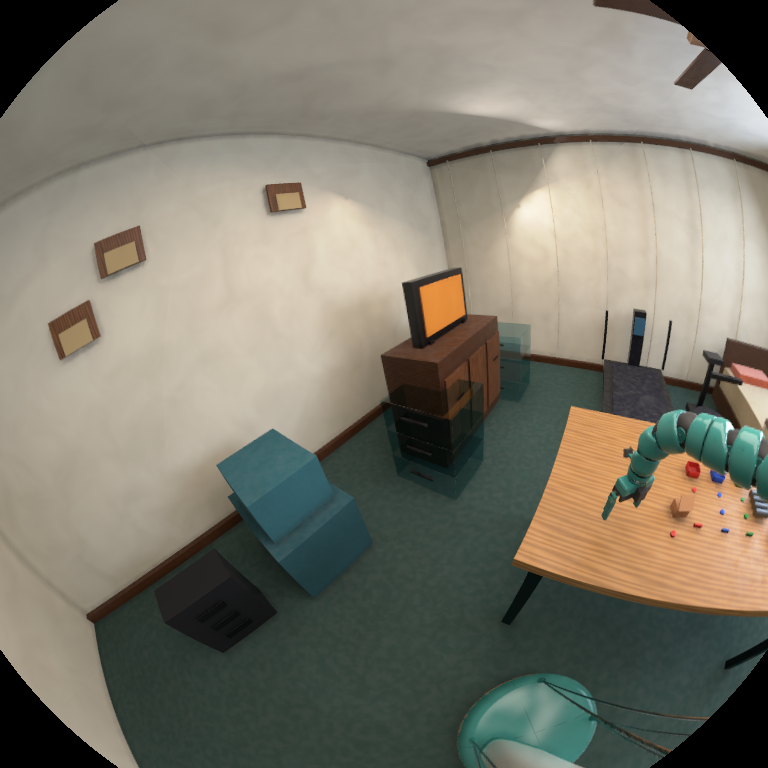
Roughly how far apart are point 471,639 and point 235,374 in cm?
204.8

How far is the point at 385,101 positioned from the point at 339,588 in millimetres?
3142

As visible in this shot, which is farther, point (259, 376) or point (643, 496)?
point (259, 376)

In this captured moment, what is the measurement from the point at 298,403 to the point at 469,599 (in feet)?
5.84

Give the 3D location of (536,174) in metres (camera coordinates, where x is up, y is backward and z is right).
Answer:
(2.251, -2.115, 1.638)

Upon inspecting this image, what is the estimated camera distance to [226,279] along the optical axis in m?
1.53

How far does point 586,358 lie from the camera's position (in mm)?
2729

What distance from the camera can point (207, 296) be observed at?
57.35 inches

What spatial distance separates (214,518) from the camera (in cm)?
166.2

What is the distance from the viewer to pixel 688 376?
1824 mm

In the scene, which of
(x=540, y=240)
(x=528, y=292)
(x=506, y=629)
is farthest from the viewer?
(x=528, y=292)

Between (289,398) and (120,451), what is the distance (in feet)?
4.28

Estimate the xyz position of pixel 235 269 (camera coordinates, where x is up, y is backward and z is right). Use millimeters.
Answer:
(747, -1556, -969)

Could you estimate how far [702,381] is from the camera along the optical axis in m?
1.69

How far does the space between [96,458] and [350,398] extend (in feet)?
6.92

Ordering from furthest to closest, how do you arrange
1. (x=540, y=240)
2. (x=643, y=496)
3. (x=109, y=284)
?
(x=540, y=240) → (x=109, y=284) → (x=643, y=496)

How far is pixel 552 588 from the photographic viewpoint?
979mm

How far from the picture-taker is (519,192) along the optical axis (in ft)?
7.72

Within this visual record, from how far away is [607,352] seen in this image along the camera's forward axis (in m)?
2.51

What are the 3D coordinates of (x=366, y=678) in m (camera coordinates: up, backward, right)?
(-1.340, -0.773, -0.080)

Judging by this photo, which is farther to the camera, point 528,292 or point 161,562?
point 528,292

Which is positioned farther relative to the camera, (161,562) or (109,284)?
(161,562)

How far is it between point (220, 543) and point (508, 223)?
13.533 feet
